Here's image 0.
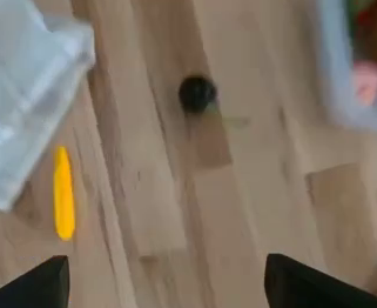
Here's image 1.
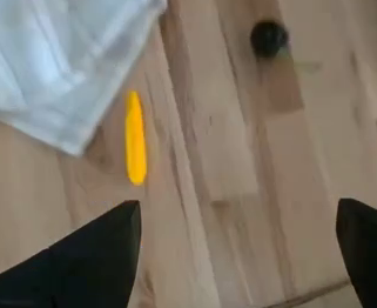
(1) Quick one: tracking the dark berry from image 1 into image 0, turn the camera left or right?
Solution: left
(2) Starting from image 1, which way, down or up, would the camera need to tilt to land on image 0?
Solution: up
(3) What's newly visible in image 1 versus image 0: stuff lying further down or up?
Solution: down
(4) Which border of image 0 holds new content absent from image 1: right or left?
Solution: right
